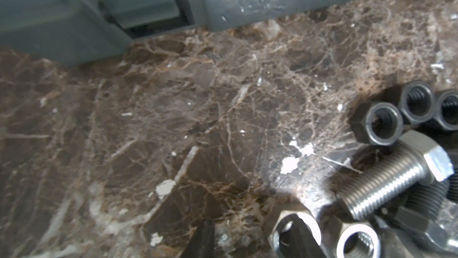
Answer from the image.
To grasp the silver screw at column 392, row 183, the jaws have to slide right.
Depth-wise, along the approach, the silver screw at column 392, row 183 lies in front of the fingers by 0.01 m.
